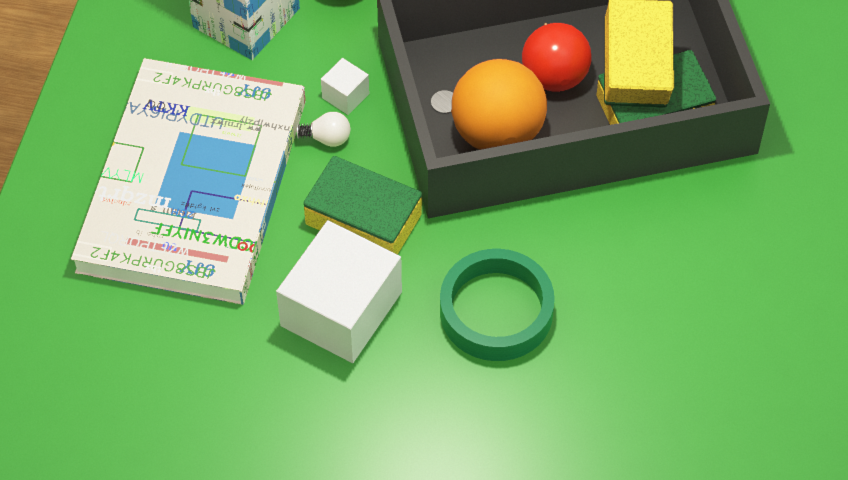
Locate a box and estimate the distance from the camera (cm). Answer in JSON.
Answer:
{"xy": [339, 291], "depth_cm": 163.5}

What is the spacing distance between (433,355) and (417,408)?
0.051m

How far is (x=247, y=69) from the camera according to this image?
182.9cm

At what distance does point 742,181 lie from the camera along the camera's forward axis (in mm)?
1762

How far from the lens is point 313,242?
166.0 centimetres

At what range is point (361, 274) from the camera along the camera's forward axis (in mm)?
1644

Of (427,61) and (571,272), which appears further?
(427,61)

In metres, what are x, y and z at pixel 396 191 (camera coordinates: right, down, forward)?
(-0.023, -0.041, 1.715)

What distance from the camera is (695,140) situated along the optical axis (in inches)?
68.33

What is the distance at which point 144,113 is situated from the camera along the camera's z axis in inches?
69.83

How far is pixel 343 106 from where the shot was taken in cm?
179.4

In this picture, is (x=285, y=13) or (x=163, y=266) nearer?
(x=163, y=266)

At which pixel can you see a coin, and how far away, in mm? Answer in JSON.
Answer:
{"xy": [442, 101], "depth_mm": 1803}

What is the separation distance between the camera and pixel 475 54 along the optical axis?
183.3cm

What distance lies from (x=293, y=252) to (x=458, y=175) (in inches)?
6.21

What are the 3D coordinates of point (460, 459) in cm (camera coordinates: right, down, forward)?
(2.9, 17.7, 161.8)

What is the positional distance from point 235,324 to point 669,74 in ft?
1.408

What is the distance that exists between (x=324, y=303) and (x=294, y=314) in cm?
3.6
